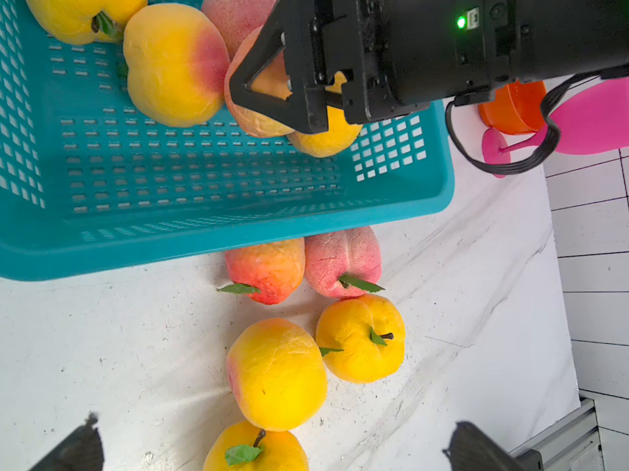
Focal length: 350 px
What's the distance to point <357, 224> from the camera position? 26 cm.
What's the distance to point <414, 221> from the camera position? 46 cm.
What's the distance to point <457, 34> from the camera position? 16 cm.
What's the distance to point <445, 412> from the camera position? 45 cm.
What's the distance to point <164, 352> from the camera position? 26 cm.
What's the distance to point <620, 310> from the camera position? 64 cm.
